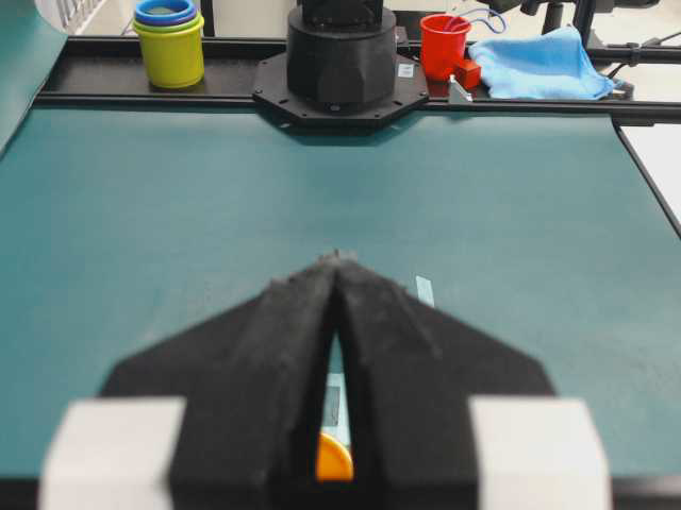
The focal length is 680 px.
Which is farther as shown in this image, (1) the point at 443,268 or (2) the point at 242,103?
(2) the point at 242,103

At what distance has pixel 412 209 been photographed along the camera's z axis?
61.8 centimetres

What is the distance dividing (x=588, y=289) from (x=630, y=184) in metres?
0.196

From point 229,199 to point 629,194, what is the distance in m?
0.381

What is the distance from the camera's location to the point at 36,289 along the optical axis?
1.681ft

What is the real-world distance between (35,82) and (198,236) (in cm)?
35.8

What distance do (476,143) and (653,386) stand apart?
1.189 ft

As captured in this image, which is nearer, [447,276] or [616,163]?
[447,276]

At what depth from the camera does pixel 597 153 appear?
719 mm

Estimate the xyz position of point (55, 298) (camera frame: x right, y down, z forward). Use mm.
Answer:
(-204, 36, 505)

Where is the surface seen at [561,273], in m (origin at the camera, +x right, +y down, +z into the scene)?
(0.186, 0.019, 0.540)

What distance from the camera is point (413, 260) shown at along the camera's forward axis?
551 millimetres

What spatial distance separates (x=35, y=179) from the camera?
25.84 inches

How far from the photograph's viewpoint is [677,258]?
1.834ft

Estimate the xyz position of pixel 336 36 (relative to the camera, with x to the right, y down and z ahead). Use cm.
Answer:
(0.8, -21.3, 67.2)

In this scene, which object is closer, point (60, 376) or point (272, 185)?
point (60, 376)

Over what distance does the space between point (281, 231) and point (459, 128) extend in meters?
0.288

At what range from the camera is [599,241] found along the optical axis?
0.578 metres

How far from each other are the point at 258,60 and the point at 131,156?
26.7 centimetres

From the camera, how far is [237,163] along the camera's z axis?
689mm

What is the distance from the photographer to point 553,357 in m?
0.457
